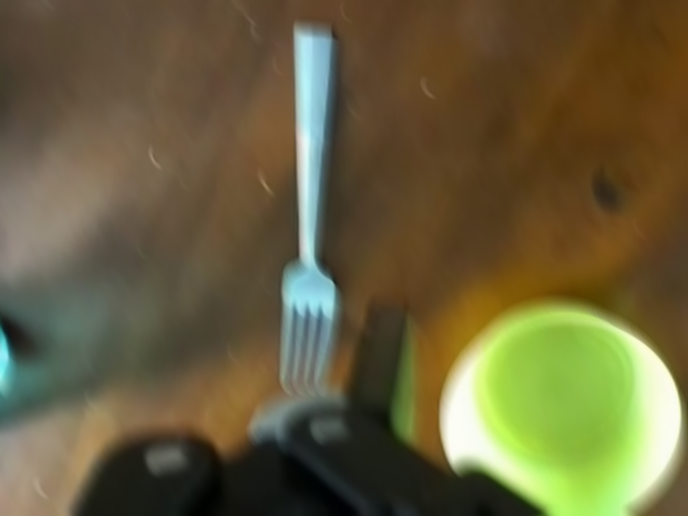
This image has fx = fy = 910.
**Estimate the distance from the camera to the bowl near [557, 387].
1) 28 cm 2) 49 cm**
2)

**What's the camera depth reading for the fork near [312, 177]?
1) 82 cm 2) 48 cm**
2)

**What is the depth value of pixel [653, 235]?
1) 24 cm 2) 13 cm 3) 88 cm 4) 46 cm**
4)

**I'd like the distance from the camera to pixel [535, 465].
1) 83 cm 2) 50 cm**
2)

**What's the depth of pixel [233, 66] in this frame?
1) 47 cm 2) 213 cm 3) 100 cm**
1)

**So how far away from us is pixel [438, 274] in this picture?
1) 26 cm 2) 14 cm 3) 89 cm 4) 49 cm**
4)

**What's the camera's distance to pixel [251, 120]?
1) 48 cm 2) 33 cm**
1)

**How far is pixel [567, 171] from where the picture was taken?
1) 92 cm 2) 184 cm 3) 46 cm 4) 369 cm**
3)

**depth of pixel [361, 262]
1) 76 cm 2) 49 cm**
2)

